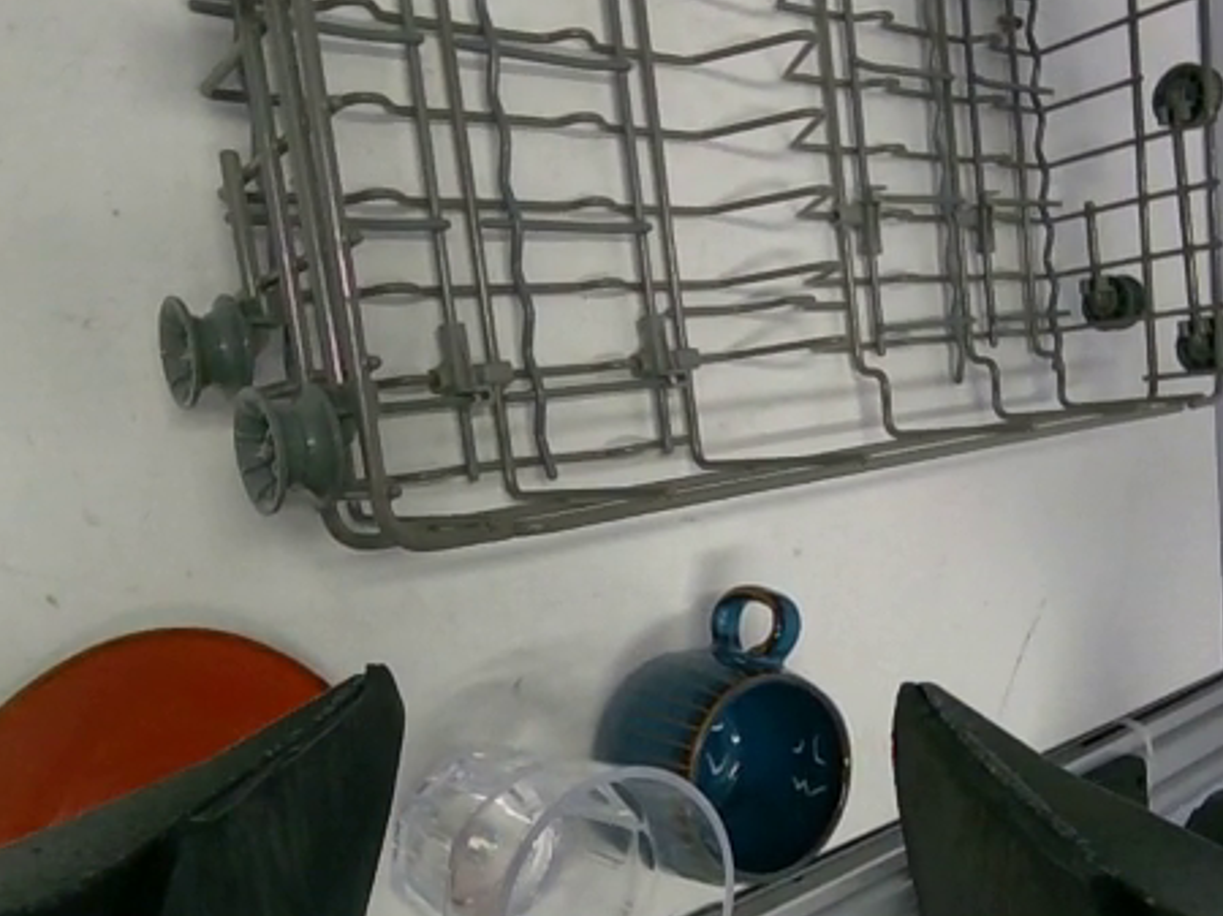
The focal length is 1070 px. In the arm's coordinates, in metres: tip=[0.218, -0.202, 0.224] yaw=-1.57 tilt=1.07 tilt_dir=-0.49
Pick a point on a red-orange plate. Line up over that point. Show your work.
Red-orange plate: pixel (137, 708)
Where the gripper would land: (215, 632)
Gap right in the picture ~ -0.020 m
Gap up in the picture ~ -0.020 m
Picture right, in the arm's axes = (cos(yaw), sin(yaw)) = (cos(-1.57), sin(-1.57)) = (0.001, -1.000)
Picture up, in the arm's axes = (-sin(yaw), cos(yaw)) = (1.000, 0.001)
Move = gap right * picture right + gap up * picture up = -0.020 * (0.001, -1.000) + (-0.020) * (1.000, 0.001) = (-0.020, 0.020) m
New position = tip + move = (0.218, -0.202) + (-0.020, 0.020) = (0.198, -0.182) m
Distance to move = sqrt((-0.020)**2 + 0.020**2) = 0.028 m
Lined up already (within 0.02 m)? 0.028 >= 0.02, so no
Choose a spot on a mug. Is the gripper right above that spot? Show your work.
Mug: pixel (778, 754)
Where the gripper would land: (215, 632)
Gap right in the picture ~ 0.204 m
Gap up in the picture ~ -0.051 m
Picture right, in the arm's axes = (cos(yaw), sin(yaw)) = (cos(-1.57), sin(-1.57)) = (0.001, -1.000)
Picture up, in the arm's axes = (-sin(yaw), cos(yaw)) = (1.000, 0.001)
Move = gap right * picture right + gap up * picture up = 0.204 * (0.001, -1.000) + (-0.051) * (1.000, 0.001) = (-0.051, -0.204) m
New position = tip + move = (0.218, -0.202) + (-0.051, -0.204) = (0.167, -0.406) m
Distance to move = sqrt((-0.051)**2 + (-0.204)**2) = 0.210 m
Lined up (within 0.02 m)? 0.210 >= 0.02, so no
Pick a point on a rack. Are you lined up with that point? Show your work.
Rack: pixel (631, 213)
Where the gripper would land: (215, 632)
Gap right in the picture ~ 0.149 m
Gap up in the picture ~ 0.155 m
Picture right, in the arm's axes = (cos(yaw), sin(yaw)) = (cos(-1.57), sin(-1.57)) = (0.001, -1.000)
Picture up, in the arm's axes = (-sin(yaw), cos(yaw)) = (1.000, 0.001)
Move = gap right * picture right + gap up * picture up = 0.149 * (0.001, -1.000) + 0.155 * (1.000, 0.001) = (0.155, -0.149) m
New position = tip + move = (0.218, -0.202) + (0.155, -0.149) = (0.373, -0.351) m
Distance to move = sqrt(0.155**2 + (-0.149)**2) = 0.215 m
Lined up (within 0.02 m)? 0.215 >= 0.02, so no
